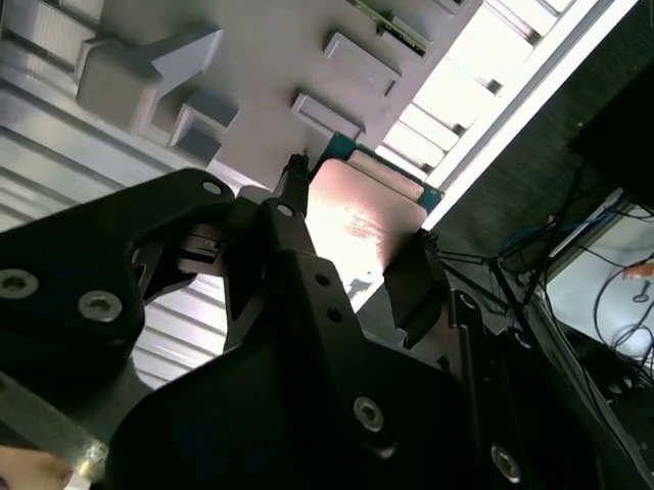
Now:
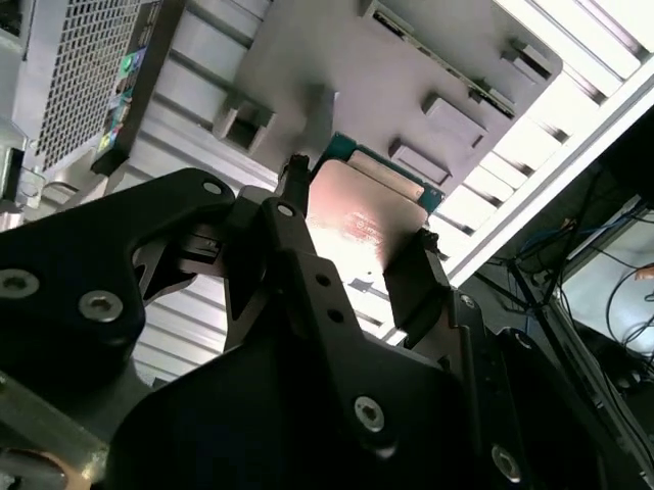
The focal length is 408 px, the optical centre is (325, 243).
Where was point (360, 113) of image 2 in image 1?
[251, 57]
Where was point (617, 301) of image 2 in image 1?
[605, 302]
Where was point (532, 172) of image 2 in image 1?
[464, 131]
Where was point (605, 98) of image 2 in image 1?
[540, 38]
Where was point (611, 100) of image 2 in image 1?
[548, 39]
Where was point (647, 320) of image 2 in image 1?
[636, 322]
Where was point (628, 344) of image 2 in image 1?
[618, 347]
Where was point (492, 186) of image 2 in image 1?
[418, 148]
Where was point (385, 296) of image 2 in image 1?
hidden
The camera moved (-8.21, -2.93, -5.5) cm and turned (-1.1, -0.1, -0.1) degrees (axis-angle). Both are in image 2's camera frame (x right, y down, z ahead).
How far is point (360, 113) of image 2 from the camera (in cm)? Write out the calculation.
In image 1: (251, 57)
Lens distortion: small
With the camera's turn undone = (251, 57) rotated by (1.1, 0.1, 0.1) degrees = (251, 47)
Disparity in x = 251 − 360 = -109 px
Pixels from centre = 251 − 325 = -74 px
Depth = (focal length × move right − pixels from centre × move ahead) / disparity = (408 × (-8.21) − (-74) × (-5.5)) / (-109) = (-3349.68 − 407) / (-109) = -3756.68 / (-109) = 34.5 cm
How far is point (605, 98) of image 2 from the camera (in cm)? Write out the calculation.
In image 1: (540, 38)
Lens distortion: small
With the camera's turn undone = (540, 38) rotated by (1.1, 0.1, 0.1) degrees = (543, 28)
Disparity in y = 28 − 98 = -70 px
Pixels from centre = 28 − 243 = -215 px
Depth = (focal length × move down − pixels from centre × move ahead) / disparity = (408 × (-2.93) − (-215) × (-5.5)) / (-70) = (-1195.44 − 1182.5) / (-70) = -2377.94 / (-70) = 34.0 cm
